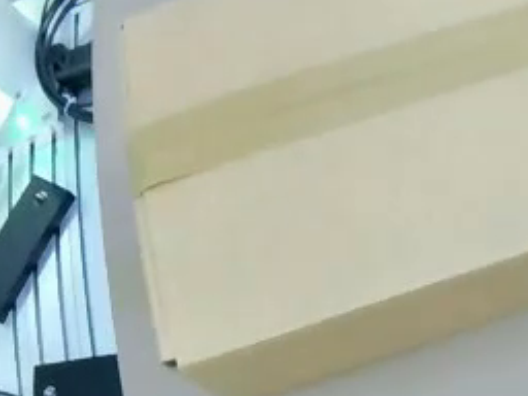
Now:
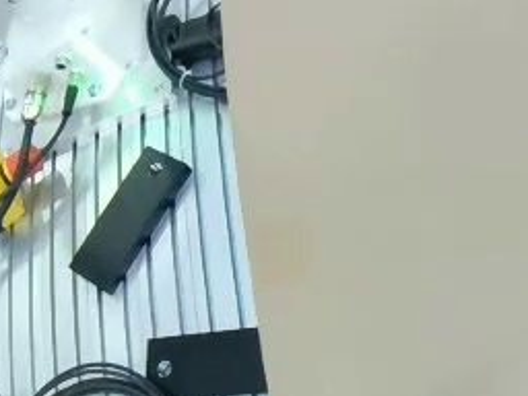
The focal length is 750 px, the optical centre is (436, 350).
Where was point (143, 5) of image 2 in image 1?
[31, 34]
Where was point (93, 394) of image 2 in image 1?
out of view
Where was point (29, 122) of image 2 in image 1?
out of view
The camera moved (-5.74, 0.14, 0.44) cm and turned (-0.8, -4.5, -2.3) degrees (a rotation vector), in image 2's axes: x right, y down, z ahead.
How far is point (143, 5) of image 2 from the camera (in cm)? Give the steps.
Match in image 1: (31, 34)
Lens distortion: too large to triangulate
Estimated depth ≈ 72.0 cm
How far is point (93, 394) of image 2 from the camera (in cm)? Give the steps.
Match in image 1: out of view, so can't triangulate
Estimated depth ≈ 64.8 cm
